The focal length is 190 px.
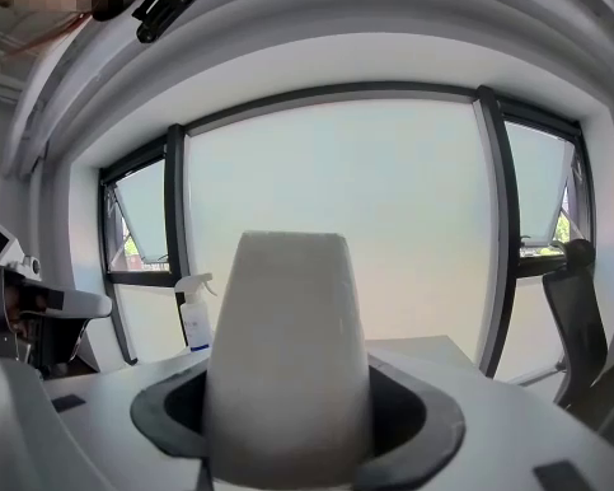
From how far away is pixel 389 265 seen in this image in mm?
823

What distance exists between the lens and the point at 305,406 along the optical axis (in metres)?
0.060

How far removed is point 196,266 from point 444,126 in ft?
4.826

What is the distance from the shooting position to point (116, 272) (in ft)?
3.526

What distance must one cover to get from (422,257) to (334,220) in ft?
1.409

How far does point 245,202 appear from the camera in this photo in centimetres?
91.7

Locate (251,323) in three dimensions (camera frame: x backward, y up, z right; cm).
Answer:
(-8.1, -3.6, -2.6)

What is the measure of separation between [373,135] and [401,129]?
13.9 centimetres

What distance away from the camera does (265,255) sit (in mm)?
102

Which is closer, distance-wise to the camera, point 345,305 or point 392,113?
point 345,305

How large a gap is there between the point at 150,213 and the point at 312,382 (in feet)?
4.924

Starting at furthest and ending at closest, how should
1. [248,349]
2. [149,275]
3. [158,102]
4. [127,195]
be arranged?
[127,195], [149,275], [158,102], [248,349]

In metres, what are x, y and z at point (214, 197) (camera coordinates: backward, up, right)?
(-0.948, 0.259, -0.488)

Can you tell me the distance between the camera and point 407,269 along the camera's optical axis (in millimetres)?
812

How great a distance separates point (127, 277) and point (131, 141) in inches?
36.54

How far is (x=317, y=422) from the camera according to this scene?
0.056m

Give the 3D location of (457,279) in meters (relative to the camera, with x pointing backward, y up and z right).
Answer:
(-0.774, -0.146, 0.706)

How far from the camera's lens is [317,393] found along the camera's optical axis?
6.4 centimetres

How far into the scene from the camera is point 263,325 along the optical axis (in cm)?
8.1

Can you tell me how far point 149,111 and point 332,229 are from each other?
1.082m

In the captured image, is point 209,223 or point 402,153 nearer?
point 402,153

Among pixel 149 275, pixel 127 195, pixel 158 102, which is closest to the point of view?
pixel 158 102

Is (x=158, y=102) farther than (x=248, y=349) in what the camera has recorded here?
Yes
